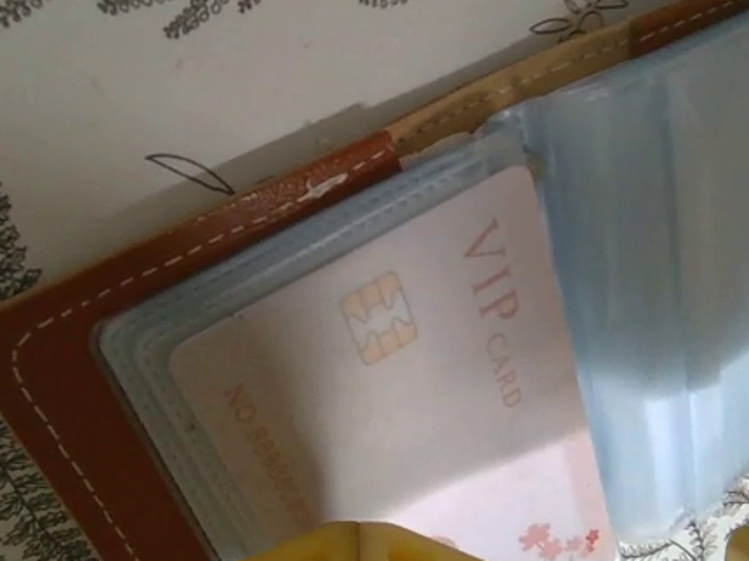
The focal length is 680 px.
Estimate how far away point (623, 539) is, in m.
0.136
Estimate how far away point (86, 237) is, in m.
0.080
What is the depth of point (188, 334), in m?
0.081
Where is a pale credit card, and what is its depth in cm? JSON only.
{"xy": [424, 393], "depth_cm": 9.7}
